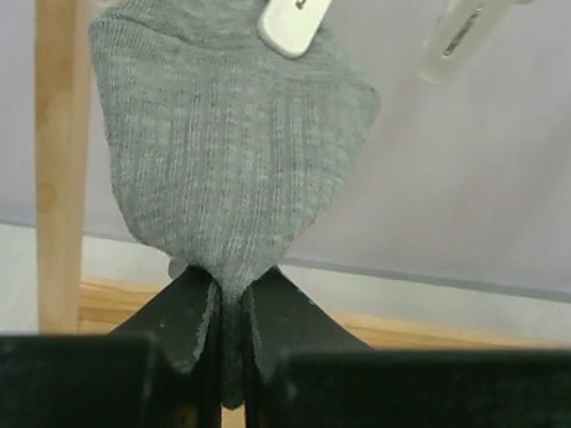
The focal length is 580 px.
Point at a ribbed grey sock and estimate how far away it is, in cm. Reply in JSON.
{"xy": [229, 141], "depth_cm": 11.7}
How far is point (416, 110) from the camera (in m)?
0.58
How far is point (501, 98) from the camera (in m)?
0.57
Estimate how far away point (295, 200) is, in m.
0.12
